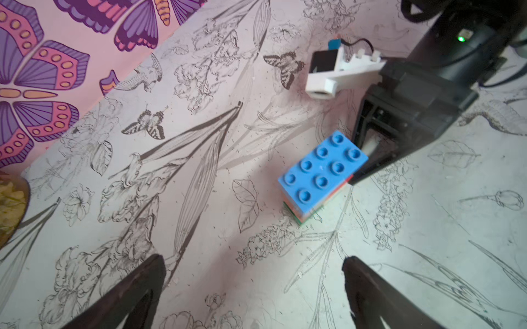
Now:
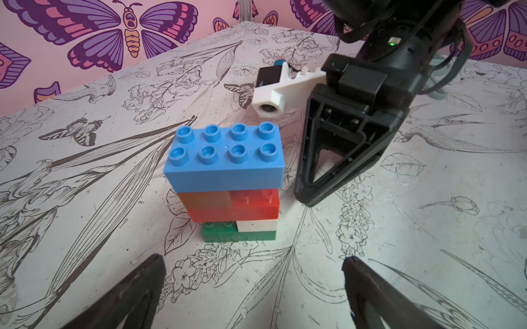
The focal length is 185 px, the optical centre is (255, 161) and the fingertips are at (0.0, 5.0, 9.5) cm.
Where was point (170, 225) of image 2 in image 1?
[240, 210]
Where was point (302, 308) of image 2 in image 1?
[342, 275]
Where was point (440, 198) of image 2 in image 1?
[484, 192]
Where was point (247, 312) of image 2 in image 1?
[302, 274]
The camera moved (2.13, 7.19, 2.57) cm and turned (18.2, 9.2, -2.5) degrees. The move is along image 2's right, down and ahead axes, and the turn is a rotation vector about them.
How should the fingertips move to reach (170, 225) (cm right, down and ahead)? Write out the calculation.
Same point in image 1: (240, 210)
Lens distortion: small
With the camera's turn undone = (240, 210) rotated by (-18.2, -9.2, 2.5) degrees = (200, 283)
Disparity in y = 283 - 225 = 58 px
Pixels from centre = 283 - 161 = 122 px
Depth = (focal length * move down - pixels from centre * move ahead) / disparity = (185 * 7.19 - 122 * 2.57) / 58 = (1330.15 - 313.54) / 58 = 1016.61 / 58 = 17.5 cm
Right of the camera: about -8.0 cm
Down from the camera: about 5.7 cm
From the fingertips = (right, down, depth) - fingertips = (-8.0, 5.7, 17.5) - (0.0, 5.0, 9.5) = (-8.0, 0.7, 8.0) cm
If I closed now, would that point be between the fingertips? no
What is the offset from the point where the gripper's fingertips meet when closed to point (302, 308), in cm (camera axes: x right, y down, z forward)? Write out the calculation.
Same point in image 1: (342, 275)
Lens distortion: small
With the camera's turn undone = (342, 275) rotated by (-18.2, -9.2, 2.5) degrees = (321, 371)
Disparity in y = 371 - 308 = 63 px
Pixels from centre = 371 - 161 = 210 px
Depth = (focal length * move down - pixels from centre * move ahead) / disparity = (185 * 7.19 - 210 * 2.57) / 63 = (1330.15 - 539.7) / 63 = 790.45 / 63 = 12.5 cm
Right of the camera: about 3.2 cm
Down from the camera: about 9.3 cm
From the fingertips = (right, down, depth) - fingertips = (3.2, 9.3, 12.5) - (0.0, 5.0, 9.5) = (3.2, 4.3, 3.0) cm
If I closed now, would that point be between the fingertips? no
